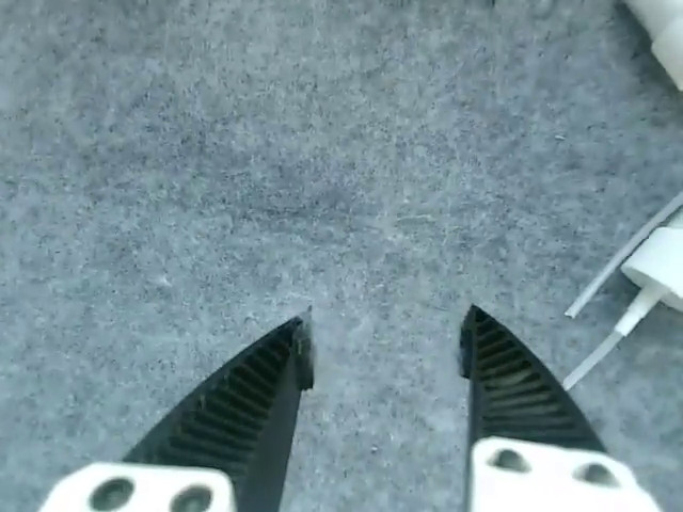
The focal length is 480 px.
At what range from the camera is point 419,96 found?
0.572ft

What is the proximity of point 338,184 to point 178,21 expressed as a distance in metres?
0.091

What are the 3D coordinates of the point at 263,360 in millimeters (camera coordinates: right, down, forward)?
(-18, 25, 113)

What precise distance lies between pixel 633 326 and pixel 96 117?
214mm

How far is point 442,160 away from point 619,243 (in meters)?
0.065

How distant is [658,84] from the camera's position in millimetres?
162

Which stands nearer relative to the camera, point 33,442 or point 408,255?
point 408,255

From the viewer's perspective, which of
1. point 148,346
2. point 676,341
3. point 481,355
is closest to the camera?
point 481,355

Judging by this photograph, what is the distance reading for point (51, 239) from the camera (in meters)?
0.198

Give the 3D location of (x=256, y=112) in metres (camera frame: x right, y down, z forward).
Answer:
(-0.032, -0.054, 0.184)

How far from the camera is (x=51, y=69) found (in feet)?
0.655

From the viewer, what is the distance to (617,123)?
0.537 ft

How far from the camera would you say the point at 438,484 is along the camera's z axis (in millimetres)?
172

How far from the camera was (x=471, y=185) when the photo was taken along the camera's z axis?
17.1 centimetres

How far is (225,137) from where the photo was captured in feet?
0.611

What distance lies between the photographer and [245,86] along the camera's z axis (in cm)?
18.5

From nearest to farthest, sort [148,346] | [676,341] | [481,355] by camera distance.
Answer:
[481,355] → [676,341] → [148,346]

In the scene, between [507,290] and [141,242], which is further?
[141,242]

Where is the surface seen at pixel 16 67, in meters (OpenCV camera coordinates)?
(-0.136, -0.078, 0.203)

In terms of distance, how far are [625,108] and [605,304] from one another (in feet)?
0.219

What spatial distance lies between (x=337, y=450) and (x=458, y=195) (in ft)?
0.339

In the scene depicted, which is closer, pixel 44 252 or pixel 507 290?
pixel 507 290

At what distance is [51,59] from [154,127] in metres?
0.056
